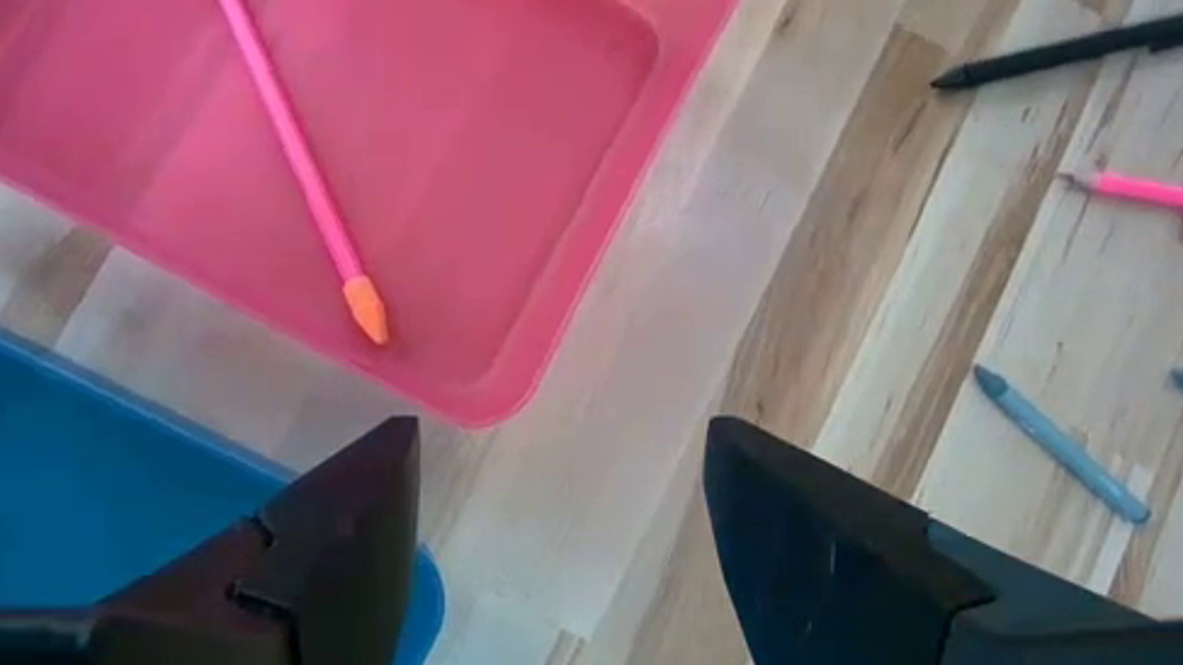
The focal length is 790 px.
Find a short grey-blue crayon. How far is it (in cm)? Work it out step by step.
Position in the image: (1021, 411)
Opposite edges: (975, 371), (1144, 520)
Span in the image = √((1144 - 975)² + (520 - 371)²) = 225 px
Actual span ≈ 8.9 cm
Distance = focal length × actual span / span in the image = 790 × 8.9 / 225 = 31.2 cm
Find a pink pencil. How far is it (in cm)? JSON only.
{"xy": [368, 309], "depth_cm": 28.2}
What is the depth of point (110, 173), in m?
0.288
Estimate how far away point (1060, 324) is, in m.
0.315
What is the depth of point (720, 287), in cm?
30.5
